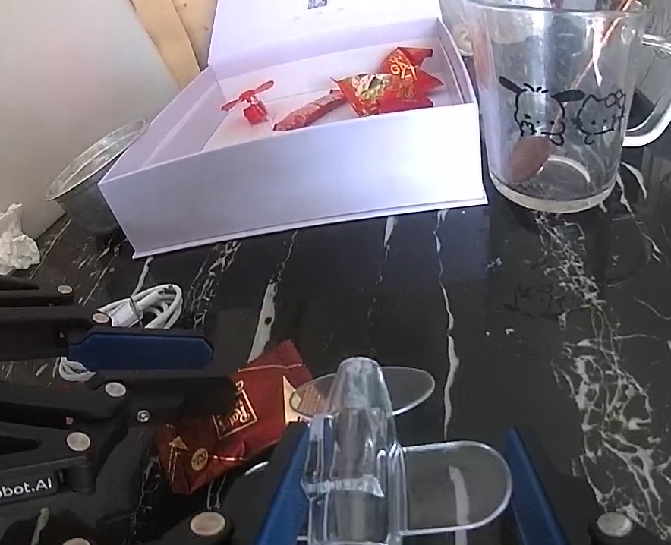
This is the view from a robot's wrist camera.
Query: Does the gap between the lens and the spot at x=328, y=502 exceed 4 cm?
a: No b: Yes
Result: b
Query: How much distance separates the camera from the spot at x=227, y=389?
a: 7.9 cm b: 16.5 cm c: 34.7 cm d: 72.7 cm
Result: b
Query: what is distance between the spot at x=20, y=248 and the spot at x=487, y=288
a: 36.3 cm b: 24.7 cm
Result: a
